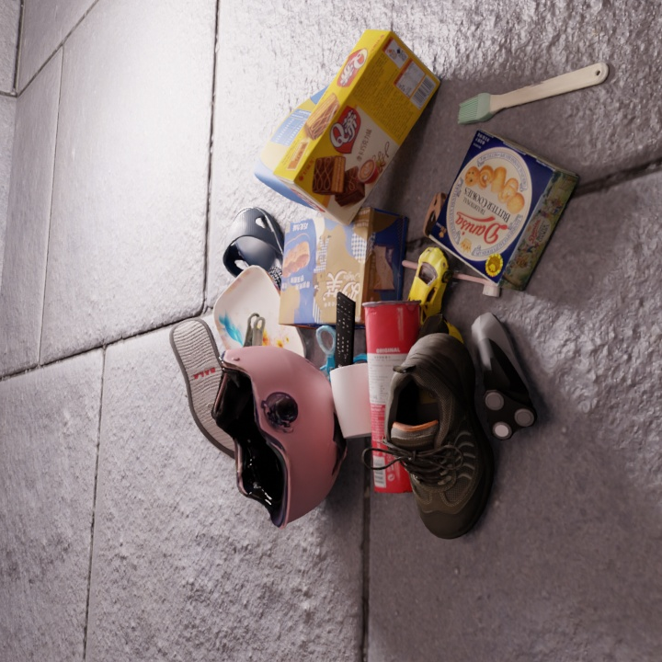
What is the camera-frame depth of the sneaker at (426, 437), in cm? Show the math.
Opposite edges: (416, 340), (461, 537)
Actual span across the line of sight: about 21.8 cm
Span in the image = sqrt((461 - 416)^2 + (537 - 340)^2) = 202 px
Focal length: about 840 px
Depth = focal length * actual span / span in the image = 840 * 21.8 / 202 = 90.7 cm
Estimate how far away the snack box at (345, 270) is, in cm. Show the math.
Opposite edges: (281, 270), (403, 270)
Actual span across the line of sight: about 17.2 cm
Span in the image = 403 - 281 = 122 px
Depth = focal length * actual span / span in the image = 840 * 17.2 / 122 = 118.4 cm
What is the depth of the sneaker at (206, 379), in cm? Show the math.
Opposite edges: (190, 318), (231, 457)
Actual span across the line of sight: about 24.6 cm
Span in the image = sqrt((231 - 190)^2 + (457 - 318)^2) = 145 px
Depth = focal length * actual span / span in the image = 840 * 24.6 / 145 = 142.5 cm
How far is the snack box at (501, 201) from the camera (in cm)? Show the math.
Opposite edges: (526, 150), (468, 266)
Actual span across the line of sight: about 14.9 cm
Span in the image = sqrt((526 - 468)^2 + (266 - 150)^2) = 130 px
Depth = focal length * actual span / span in the image = 840 * 14.9 / 130 = 96.3 cm
